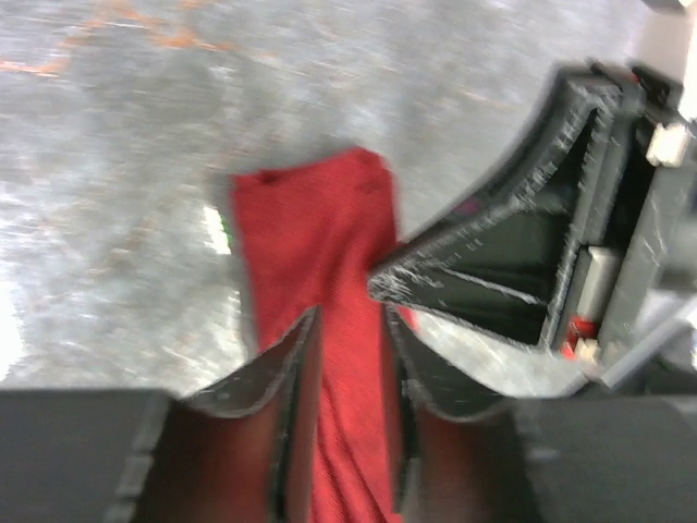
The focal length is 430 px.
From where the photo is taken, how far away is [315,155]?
0.696ft

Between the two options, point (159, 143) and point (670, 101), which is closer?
point (670, 101)

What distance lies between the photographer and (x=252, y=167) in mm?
195

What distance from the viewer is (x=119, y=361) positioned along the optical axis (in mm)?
175

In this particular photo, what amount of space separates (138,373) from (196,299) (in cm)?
3.8

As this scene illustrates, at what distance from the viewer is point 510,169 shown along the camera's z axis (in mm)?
168

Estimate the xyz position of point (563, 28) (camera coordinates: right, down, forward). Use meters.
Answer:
(0.153, -0.171, 0.308)

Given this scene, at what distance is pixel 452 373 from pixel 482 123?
0.22 m

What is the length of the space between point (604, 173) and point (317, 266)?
0.13 m

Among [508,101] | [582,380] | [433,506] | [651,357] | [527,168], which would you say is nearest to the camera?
[433,506]

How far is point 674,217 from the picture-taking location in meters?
0.13

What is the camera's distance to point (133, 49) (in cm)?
16.4

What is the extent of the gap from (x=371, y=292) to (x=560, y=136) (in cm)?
10.2

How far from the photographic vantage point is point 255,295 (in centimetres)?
20.2

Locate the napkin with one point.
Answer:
[310, 218]

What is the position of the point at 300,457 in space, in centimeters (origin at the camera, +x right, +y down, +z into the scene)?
(-1.2, 4.2, 9.3)

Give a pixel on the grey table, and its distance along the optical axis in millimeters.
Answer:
(132,163), 169 millimeters

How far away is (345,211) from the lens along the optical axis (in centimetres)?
21.5

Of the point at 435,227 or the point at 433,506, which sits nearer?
the point at 433,506
